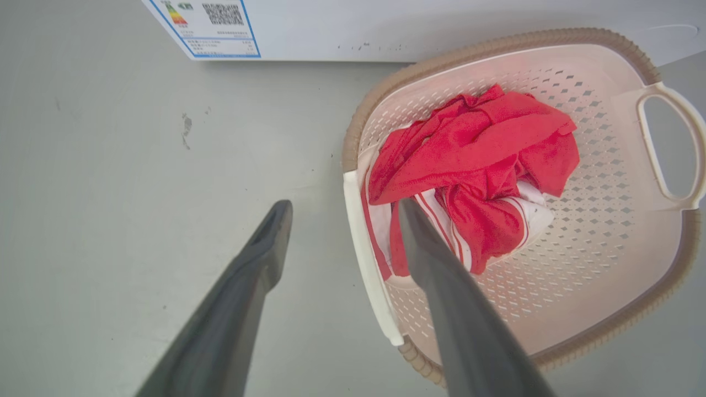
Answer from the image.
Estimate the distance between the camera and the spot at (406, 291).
30.7 cm or so.

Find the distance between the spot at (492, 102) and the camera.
It's roughly 28.7 cm from the lens.

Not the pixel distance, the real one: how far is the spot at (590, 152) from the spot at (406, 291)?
Roughly 27.3 cm.

